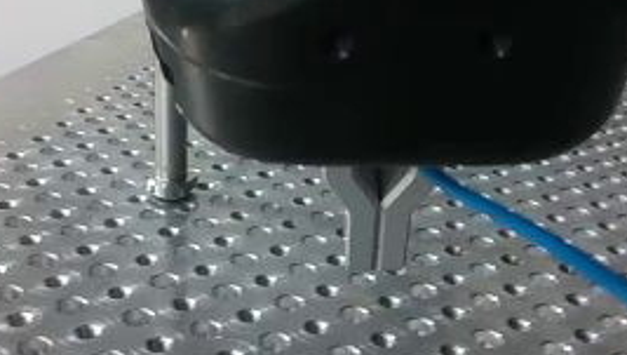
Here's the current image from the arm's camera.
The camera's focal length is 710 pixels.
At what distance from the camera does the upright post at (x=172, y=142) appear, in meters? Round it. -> The upright post at (x=172, y=142) sits about 0.26 meters away.
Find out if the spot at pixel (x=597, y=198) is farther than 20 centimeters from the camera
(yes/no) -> yes
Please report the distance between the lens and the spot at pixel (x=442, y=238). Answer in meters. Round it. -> It's 0.26 meters away.
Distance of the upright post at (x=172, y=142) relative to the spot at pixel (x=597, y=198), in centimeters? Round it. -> roughly 18 centimeters
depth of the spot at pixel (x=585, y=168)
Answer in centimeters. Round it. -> 34 centimeters or so.
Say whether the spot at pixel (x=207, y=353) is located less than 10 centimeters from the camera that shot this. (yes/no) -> no
